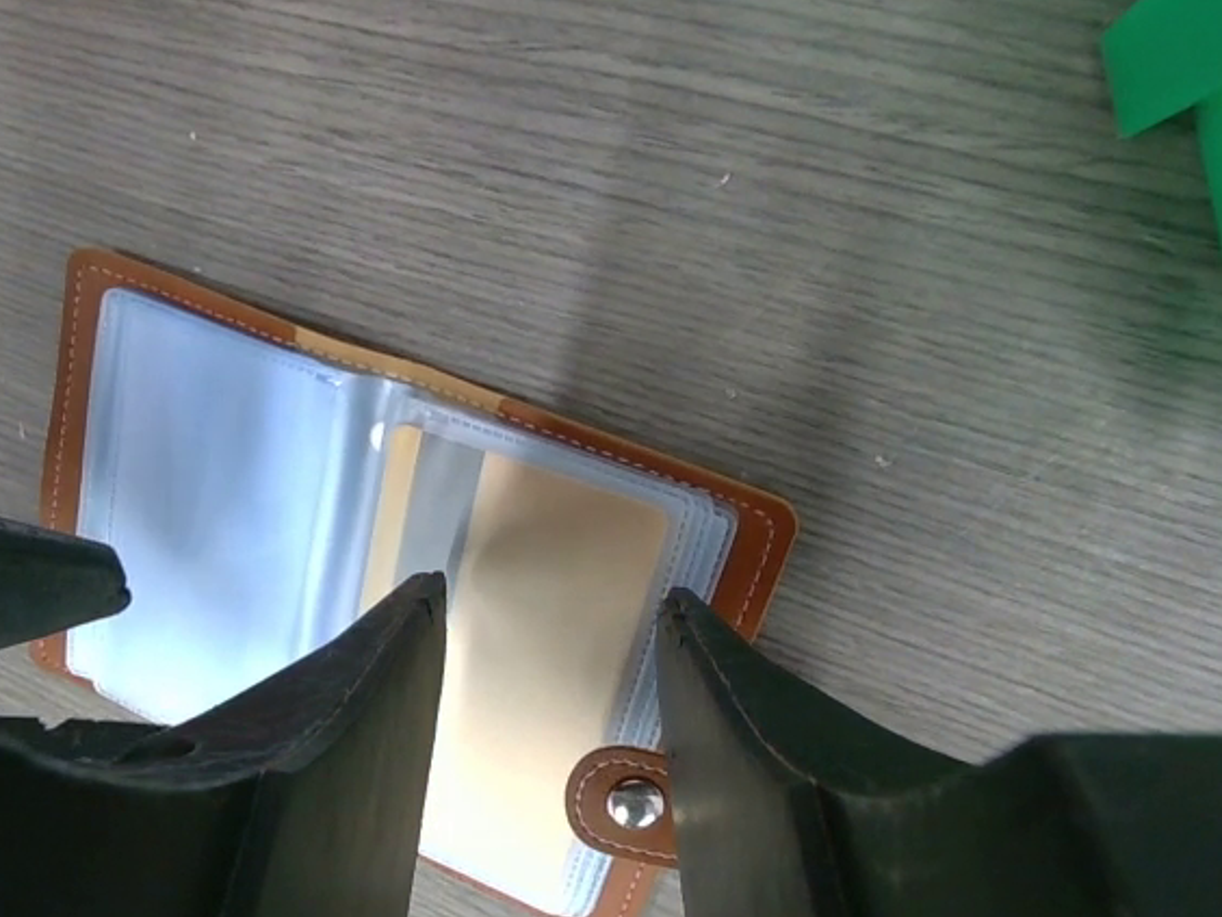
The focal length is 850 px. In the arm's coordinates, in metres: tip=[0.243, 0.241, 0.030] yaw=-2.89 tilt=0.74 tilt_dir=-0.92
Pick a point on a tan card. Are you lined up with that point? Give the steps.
Tan card: at (538, 631)
Where the gripper would land, going straight down: (566, 585)
Gap right in the picture ≈ -0.006 m
Gap up in the picture ≈ -0.010 m
Picture right, in the arm's axes = (cos(yaw), sin(yaw)) = (cos(-2.89), sin(-2.89)) = (-0.969, -0.249)
Picture up, in the arm's axes = (-sin(yaw), cos(yaw)) = (0.249, -0.969)
Move = gap right × picture right + gap up × picture up = -0.006 × (-0.969, -0.249) + (-0.010) × (0.249, -0.969) = (0.003, 0.011) m
Target = tip + move = (0.243, 0.241) + (0.003, 0.011) = (0.246, 0.252) m
Length of the move = √(0.003² + 0.011²) = 0.011 m
Lined up (within 0.02 m)? 0.011 < 0.02, so yes
